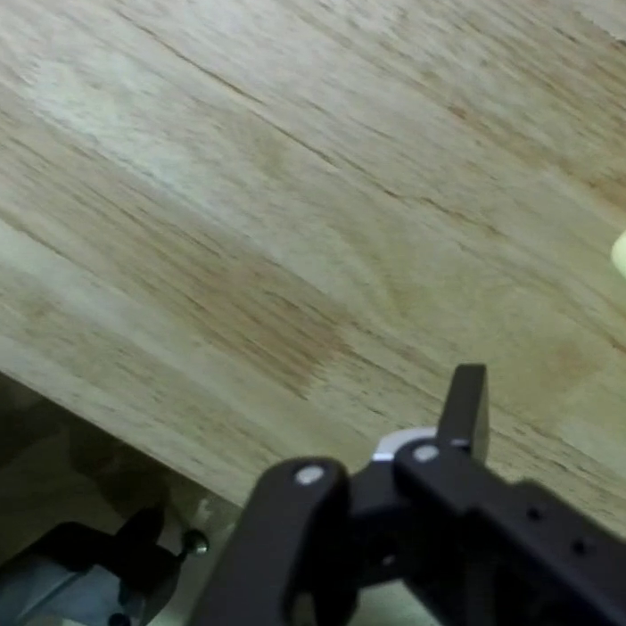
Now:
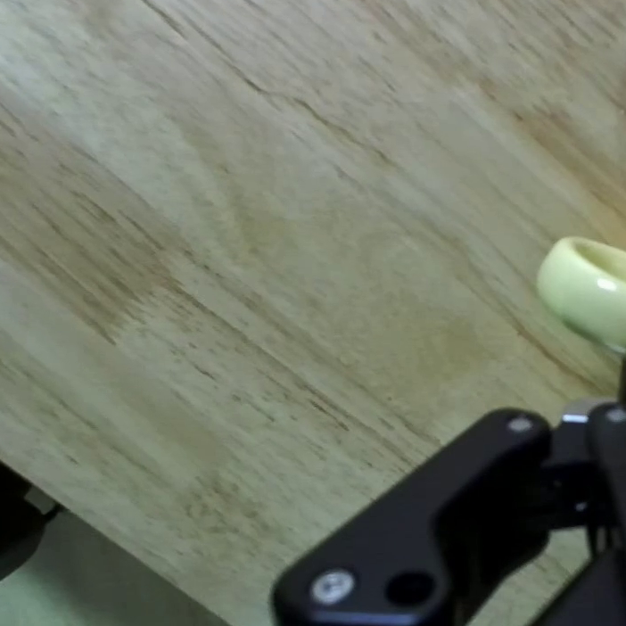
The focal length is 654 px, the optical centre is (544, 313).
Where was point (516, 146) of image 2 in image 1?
[593, 206]
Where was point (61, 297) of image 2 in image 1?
[263, 370]
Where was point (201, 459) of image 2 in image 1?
hidden
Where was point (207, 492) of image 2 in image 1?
hidden
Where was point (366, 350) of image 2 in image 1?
[497, 376]
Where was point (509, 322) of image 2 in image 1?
[605, 339]
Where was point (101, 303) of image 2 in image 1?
[293, 371]
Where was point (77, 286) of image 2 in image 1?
[274, 361]
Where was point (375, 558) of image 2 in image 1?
on the gripper
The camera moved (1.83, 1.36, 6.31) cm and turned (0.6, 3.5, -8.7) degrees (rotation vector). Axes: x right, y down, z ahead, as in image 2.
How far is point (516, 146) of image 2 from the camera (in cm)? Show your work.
Match in image 1: (593, 206)
Lens distortion: small
With the camera's turn undone = (593, 206) rotated by (-0.6, -3.5, 8.7) degrees = (568, 219)
Disparity in y = 219 − 146 = 73 px
Pixels from centre = 219 − 313 = -94 px
Depth = (focal length × move down − pixels from centre × move ahead) / disparity = (654 × 1.36 − (-94) × 6.31) / 73 = (889.44 − (-593.14)) / 73 = 1482.58 / 73 = 20.3 cm
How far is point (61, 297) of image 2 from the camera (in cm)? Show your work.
Match in image 1: (263, 370)
Lens distortion: small
With the camera's turn undone = (263, 370) rotated by (-0.6, -3.5, 8.7) degrees = (208, 331)
Disparity in x = 208 − 61 = 147 px
Pixels from centre = 208 − 544 = -336 px
Depth = (focal length × move right − pixels from centre × move ahead) / disparity = (654 × 1.83 − (-336) × 6.31) / 147 = (1196.82 − (-2120.16)) / 147 = 3316.98 / 147 = 22.6 cm
